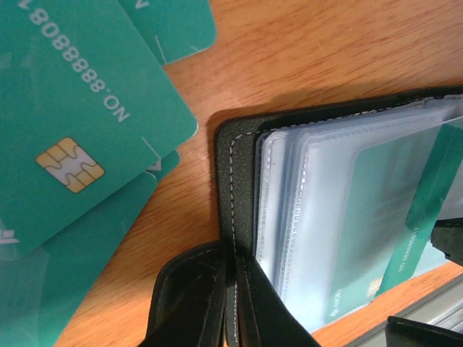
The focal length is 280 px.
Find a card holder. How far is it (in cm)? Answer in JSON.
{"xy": [233, 148], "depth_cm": 7.4}
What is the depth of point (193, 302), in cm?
6.3
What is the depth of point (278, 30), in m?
0.067
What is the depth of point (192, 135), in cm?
6.6
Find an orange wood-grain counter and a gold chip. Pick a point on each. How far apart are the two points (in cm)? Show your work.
Orange wood-grain counter: at (325, 50), depth ≈ 7.4 cm
Gold chip: at (69, 165), depth ≈ 5.9 cm
Difference across the image ≈ 6.6 cm
Depth difference = 7.4 − 5.9 = 1.5 cm
Distance = √(difference across the image² + depth difference²) = √(6.6² + 1.5²) = 6.8 cm
